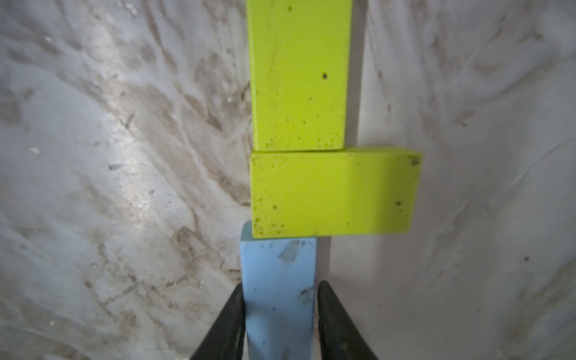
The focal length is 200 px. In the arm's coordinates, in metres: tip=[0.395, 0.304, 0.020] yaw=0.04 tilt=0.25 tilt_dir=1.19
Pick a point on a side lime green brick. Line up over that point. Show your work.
Side lime green brick: at (298, 31)
Where the gripper would land: (285, 293)
Offset right in the picture: about 0.002 m
Offset up in the picture: about 0.096 m
Picture right, in the arm's axes = (cos(yaw), sin(yaw)) = (cos(0.04), sin(0.04)) = (0.999, 0.040)
Picture up, in the arm's axes = (-sin(yaw), cos(yaw)) = (-0.040, 0.999)
Move = offset right * picture right + offset up * picture up = 0.002 * (0.999, 0.040) + 0.096 * (-0.040, 0.999) = (-0.002, 0.096) m
Goal = tip + move = (0.395, 0.304) + (-0.002, 0.096) = (0.393, 0.400) m
Length of the move = sqrt((-0.002)^2 + 0.096^2) = 0.096 m
Lined up already (within 0.02 m)? 0.096 >= 0.02, so no
